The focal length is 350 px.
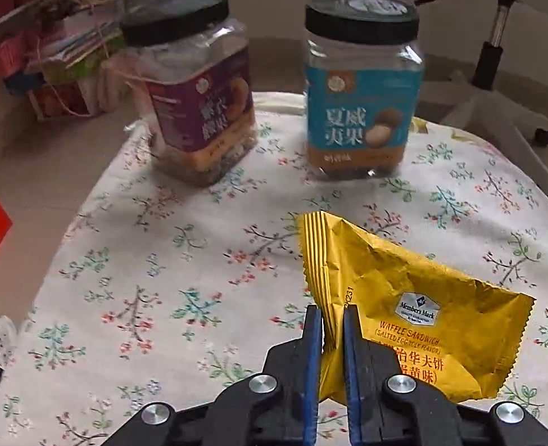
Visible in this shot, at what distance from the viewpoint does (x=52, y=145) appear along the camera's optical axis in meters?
0.932

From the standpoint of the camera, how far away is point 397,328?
0.439 ft

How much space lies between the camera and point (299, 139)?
14.38 inches

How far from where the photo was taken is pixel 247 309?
0.242 m

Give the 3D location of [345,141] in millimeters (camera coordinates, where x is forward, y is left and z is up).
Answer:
(286, -60, 70)

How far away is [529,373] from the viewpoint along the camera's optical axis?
18.1 cm

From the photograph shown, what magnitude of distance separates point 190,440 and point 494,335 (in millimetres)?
144

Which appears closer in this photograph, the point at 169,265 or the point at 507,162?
the point at 169,265

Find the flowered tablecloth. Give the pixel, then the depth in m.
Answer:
[159,265], 0.275 m

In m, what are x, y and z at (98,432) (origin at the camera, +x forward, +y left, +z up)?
(0.184, 0.128, -0.139)

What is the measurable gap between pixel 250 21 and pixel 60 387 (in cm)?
117.6

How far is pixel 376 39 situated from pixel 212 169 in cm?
18.5

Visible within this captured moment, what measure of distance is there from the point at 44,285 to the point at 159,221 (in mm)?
130

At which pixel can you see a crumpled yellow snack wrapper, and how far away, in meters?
(412, 310), 0.137 meters

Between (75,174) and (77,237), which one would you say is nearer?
(77,237)

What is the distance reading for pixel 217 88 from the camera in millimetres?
276

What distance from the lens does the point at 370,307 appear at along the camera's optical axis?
0.429 ft

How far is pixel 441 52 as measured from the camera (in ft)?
3.220

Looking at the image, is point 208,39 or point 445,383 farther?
point 208,39
